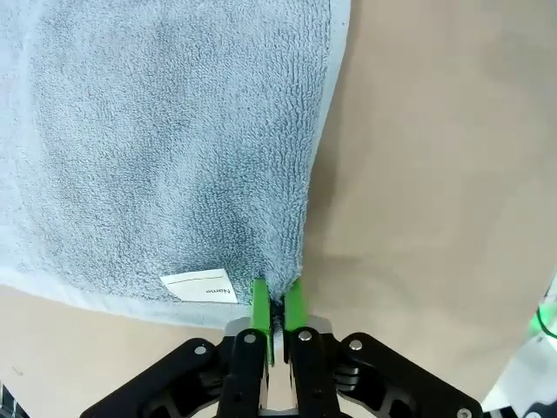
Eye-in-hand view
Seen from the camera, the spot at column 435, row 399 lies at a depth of 2.8 inches.
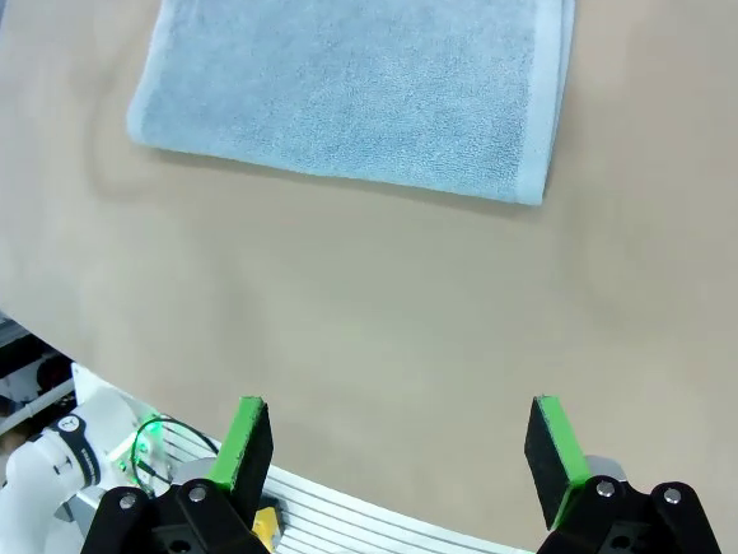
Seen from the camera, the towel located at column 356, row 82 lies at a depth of 12.7 inches.
